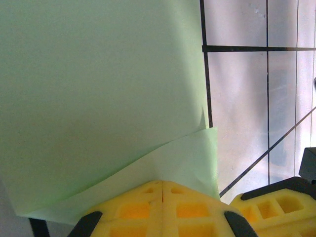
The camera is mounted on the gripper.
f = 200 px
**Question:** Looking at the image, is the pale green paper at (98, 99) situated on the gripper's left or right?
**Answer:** Left

